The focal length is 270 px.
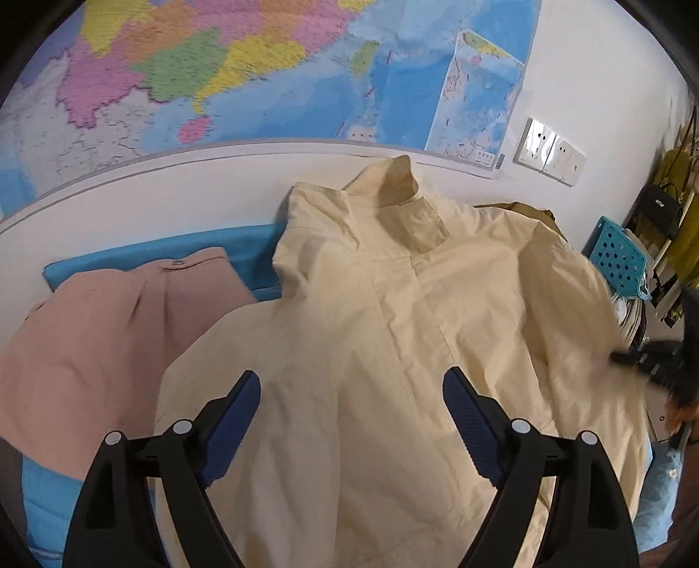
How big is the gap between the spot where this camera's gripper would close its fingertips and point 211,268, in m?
0.185

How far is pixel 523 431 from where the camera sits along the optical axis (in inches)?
2.43

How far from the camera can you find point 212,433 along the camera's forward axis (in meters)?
0.066

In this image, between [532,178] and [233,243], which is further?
[532,178]

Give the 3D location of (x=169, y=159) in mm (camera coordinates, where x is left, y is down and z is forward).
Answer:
(194, -155, 209)

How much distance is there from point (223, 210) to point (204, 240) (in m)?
0.042

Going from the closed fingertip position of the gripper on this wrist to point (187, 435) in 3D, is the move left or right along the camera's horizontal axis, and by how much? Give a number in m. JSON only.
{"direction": "left", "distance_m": 0.048}

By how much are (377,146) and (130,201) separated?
1.002ft

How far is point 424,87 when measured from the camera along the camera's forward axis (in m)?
0.234

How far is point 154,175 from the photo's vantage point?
0.699ft

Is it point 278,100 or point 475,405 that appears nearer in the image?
point 475,405

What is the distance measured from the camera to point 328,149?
270 mm

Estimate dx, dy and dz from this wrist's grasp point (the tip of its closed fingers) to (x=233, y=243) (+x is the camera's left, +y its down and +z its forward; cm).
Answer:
(13.9, -10.6, 16.3)

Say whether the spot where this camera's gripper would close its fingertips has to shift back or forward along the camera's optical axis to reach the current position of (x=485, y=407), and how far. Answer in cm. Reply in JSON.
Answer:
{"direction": "back", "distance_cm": 5.4}

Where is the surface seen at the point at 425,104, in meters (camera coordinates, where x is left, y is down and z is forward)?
(-0.091, -0.242, 0.252)

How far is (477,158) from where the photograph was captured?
32.9cm

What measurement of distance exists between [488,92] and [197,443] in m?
0.447

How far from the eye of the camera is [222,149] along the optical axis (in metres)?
0.228

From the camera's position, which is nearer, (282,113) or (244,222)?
(282,113)

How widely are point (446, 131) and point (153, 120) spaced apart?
351 mm

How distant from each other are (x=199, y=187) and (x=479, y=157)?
38.3 cm

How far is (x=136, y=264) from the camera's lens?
0.814ft

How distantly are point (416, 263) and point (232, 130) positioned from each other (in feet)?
0.832

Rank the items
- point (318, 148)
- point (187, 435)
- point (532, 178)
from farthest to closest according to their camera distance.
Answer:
point (532, 178) → point (318, 148) → point (187, 435)

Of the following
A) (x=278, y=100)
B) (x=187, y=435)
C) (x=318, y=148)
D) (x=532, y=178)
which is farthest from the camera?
(x=532, y=178)

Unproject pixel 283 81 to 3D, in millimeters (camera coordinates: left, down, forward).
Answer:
(68, -222, 195)

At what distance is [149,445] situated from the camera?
55mm
